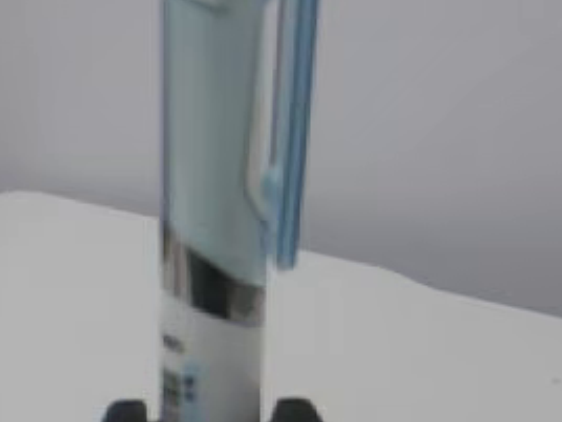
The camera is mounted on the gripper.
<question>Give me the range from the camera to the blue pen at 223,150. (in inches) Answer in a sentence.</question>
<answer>I'd say 4.0 inches.</answer>
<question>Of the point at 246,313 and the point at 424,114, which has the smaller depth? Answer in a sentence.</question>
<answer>The point at 246,313 sits closer.</answer>
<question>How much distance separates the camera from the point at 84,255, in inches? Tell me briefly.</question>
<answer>Depth: 34.7 inches.</answer>
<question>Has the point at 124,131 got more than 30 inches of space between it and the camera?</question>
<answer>Yes.</answer>
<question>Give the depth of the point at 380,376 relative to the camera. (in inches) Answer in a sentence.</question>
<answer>The depth is 27.5 inches.</answer>
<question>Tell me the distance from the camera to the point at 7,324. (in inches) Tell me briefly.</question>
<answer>Roughly 28.3 inches.</answer>
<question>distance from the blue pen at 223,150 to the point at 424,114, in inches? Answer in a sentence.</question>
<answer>That's roughly 34.7 inches.</answer>
